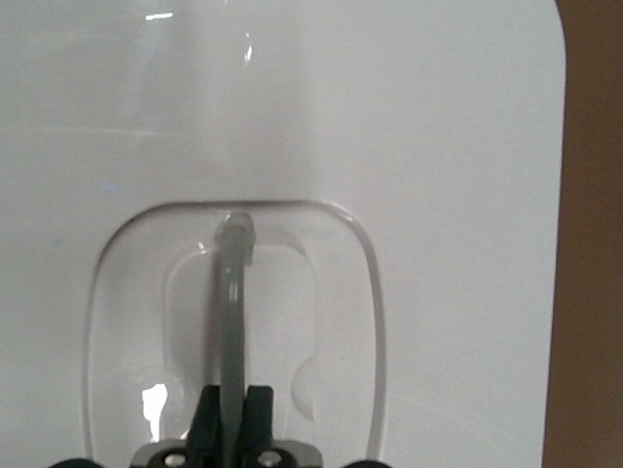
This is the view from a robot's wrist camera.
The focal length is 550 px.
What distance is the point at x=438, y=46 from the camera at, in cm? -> Approximately 18.4 cm.
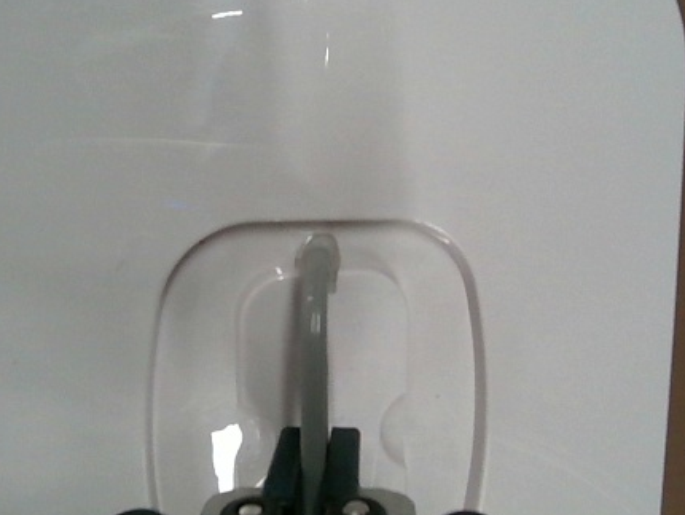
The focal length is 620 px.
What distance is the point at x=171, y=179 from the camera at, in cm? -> Approximately 16.2 cm.
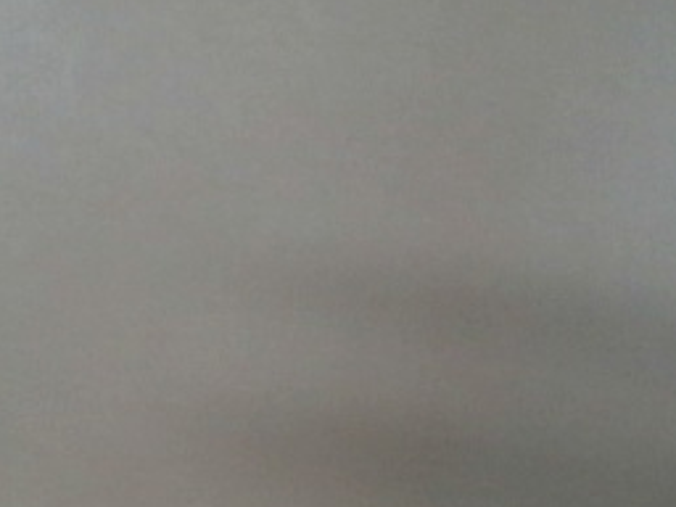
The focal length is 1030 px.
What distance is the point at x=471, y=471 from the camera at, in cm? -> Approximately 61.3 cm.
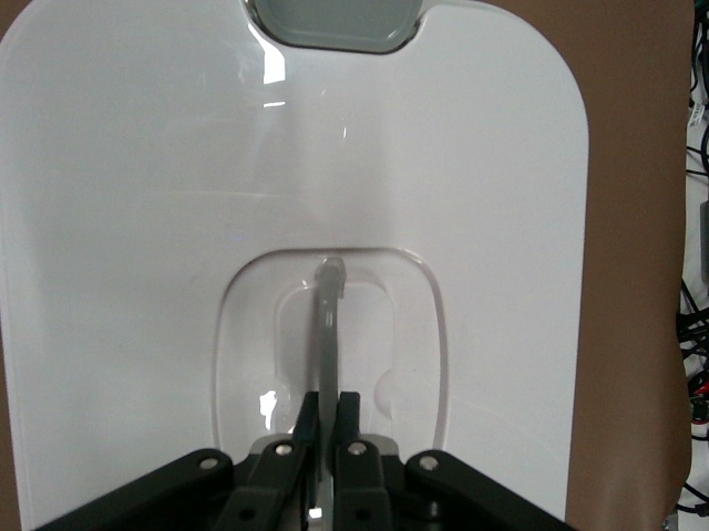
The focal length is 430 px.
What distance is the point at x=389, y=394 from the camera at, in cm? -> Approximately 17.3 cm.
